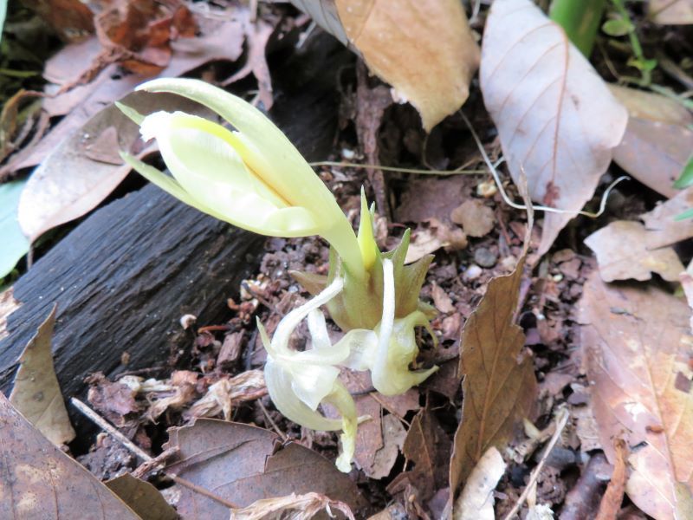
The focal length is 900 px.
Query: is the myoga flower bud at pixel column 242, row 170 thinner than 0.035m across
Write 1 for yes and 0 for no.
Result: 1
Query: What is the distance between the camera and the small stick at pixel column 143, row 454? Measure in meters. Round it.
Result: 0.19m or so.
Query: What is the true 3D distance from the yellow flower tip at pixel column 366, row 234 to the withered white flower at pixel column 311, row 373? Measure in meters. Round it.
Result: 0.03m or so.
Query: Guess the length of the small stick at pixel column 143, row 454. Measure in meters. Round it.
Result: Estimated 0.04m.
